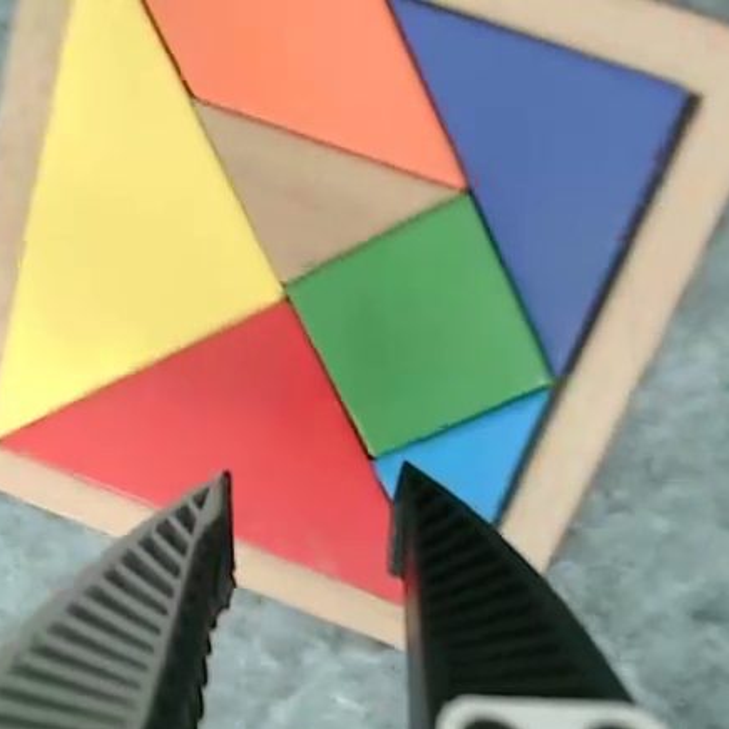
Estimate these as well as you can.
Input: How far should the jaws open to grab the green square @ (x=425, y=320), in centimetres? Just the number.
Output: 3.7
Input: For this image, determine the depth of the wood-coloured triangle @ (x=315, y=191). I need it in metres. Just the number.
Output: 0.137
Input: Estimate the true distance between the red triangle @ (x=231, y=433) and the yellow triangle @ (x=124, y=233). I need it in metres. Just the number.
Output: 0.044
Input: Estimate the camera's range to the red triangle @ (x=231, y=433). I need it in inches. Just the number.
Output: 6.0
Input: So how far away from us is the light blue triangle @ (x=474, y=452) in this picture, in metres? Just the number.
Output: 0.146
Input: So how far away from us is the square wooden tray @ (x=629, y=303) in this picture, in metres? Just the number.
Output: 0.134
